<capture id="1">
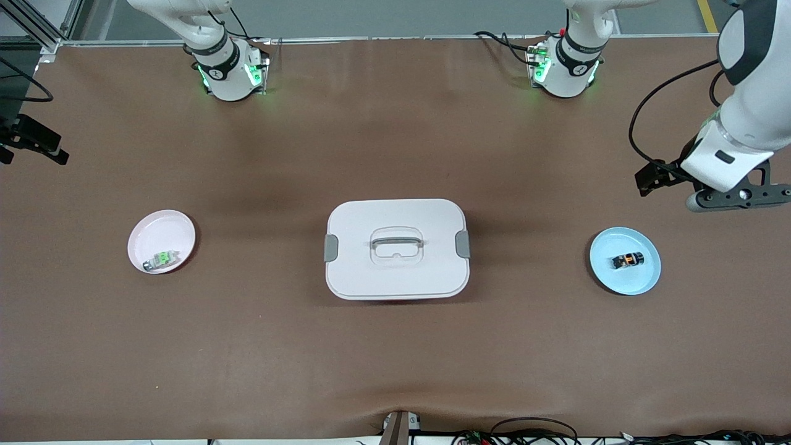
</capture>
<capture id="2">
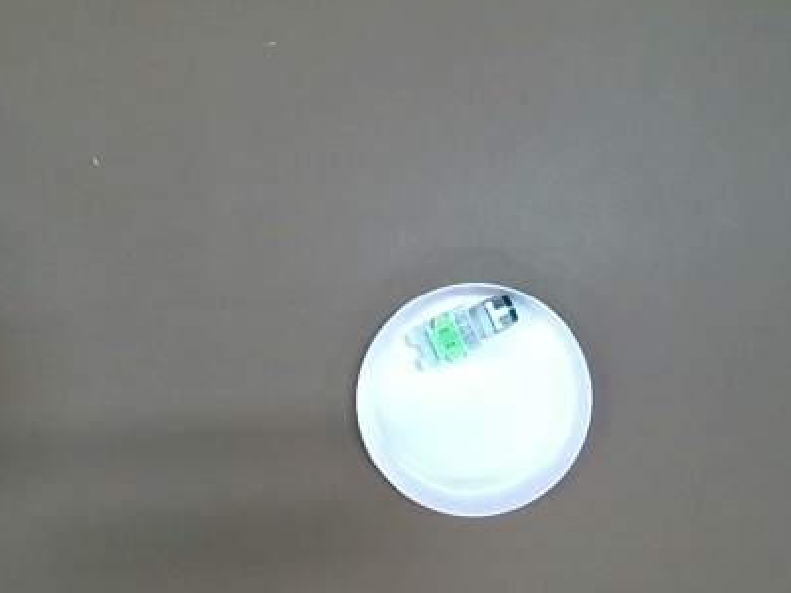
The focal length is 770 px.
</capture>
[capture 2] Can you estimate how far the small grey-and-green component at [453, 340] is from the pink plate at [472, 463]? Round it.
11 cm

